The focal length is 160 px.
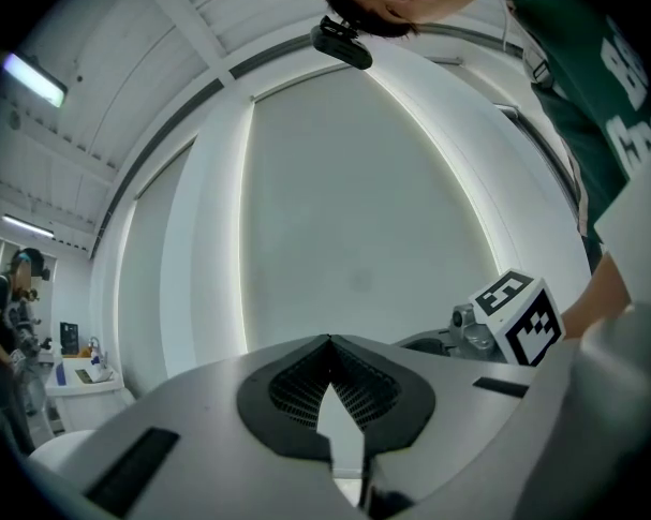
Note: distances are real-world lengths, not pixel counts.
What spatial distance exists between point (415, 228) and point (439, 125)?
0.415 meters

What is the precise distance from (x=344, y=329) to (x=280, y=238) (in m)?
0.330

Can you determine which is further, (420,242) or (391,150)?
(391,150)

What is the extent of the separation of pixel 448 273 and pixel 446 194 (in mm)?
233

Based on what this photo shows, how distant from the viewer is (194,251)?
40.0 centimetres

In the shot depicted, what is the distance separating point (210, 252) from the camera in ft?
1.473

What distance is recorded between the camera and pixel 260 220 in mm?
542

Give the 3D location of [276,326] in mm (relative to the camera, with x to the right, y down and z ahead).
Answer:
(-143, 194, 441)

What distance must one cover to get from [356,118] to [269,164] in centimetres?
41.6

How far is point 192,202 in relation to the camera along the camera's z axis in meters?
0.442

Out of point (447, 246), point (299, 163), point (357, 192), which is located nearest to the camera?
point (447, 246)

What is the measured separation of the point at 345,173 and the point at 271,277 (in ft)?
1.342

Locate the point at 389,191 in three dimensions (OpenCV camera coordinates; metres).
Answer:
(0.189, -0.202, 0.435)

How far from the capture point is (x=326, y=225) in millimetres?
464

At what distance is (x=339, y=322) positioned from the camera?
396 millimetres

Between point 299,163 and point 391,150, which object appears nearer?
point 391,150

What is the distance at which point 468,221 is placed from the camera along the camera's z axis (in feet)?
1.164

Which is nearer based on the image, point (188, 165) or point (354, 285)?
point (354, 285)

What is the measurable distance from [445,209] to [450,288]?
21.8 centimetres

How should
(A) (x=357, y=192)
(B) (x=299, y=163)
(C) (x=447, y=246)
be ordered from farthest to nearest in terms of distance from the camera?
(B) (x=299, y=163) → (A) (x=357, y=192) → (C) (x=447, y=246)

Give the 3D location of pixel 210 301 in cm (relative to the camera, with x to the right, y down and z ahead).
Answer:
(-33.5, 12.3, 40.9)

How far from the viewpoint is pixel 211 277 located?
0.433 m

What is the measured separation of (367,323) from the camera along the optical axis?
377mm
